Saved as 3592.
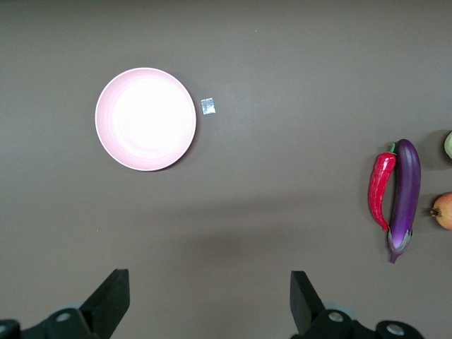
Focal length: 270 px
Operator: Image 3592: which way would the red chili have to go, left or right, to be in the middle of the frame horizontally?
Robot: left
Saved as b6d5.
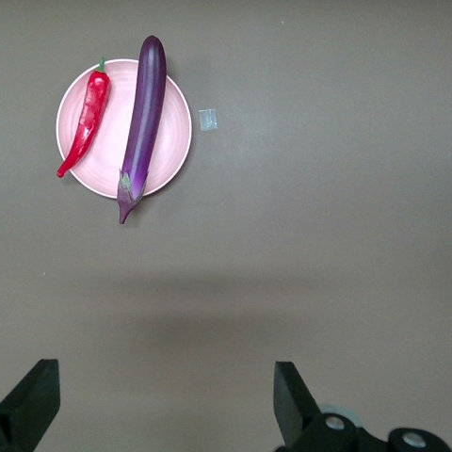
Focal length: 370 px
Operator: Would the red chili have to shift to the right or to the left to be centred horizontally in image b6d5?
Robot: right
